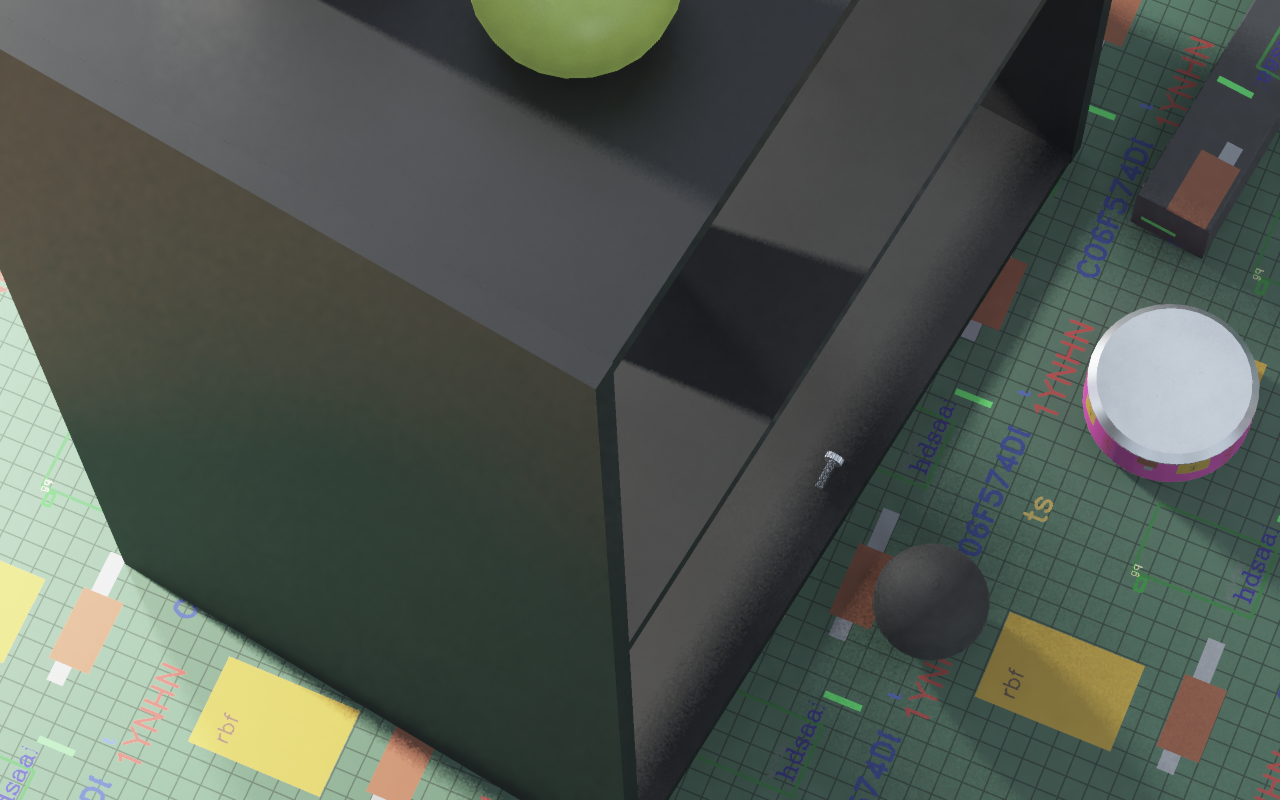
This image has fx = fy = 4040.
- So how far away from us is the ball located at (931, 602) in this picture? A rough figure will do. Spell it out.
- One hundred ninety-four centimetres
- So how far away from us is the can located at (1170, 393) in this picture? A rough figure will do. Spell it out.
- One hundred ninety-nine centimetres
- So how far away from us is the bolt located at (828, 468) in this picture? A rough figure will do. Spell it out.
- Two hundred centimetres
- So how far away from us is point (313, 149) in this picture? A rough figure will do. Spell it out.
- One hundred thirty-eight centimetres
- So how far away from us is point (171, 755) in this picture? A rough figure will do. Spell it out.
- One hundred ninety-seven centimetres
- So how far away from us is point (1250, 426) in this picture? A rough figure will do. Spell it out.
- Two hundred three centimetres
